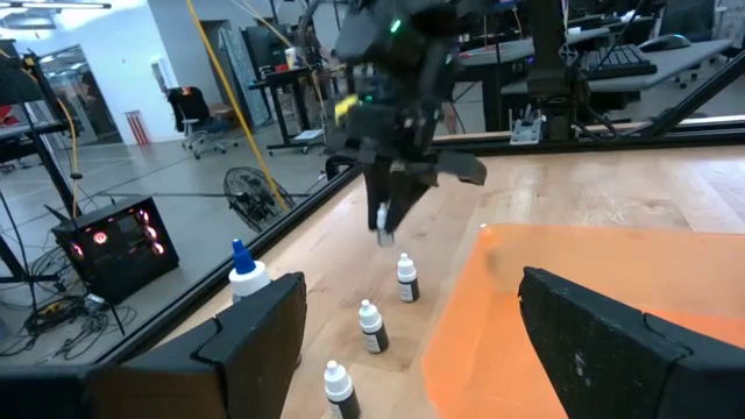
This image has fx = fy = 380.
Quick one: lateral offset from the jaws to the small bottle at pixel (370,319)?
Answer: left 15 millimetres
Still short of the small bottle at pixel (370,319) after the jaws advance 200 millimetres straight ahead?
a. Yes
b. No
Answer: b
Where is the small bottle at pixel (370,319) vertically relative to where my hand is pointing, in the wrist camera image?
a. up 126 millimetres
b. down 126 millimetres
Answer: b
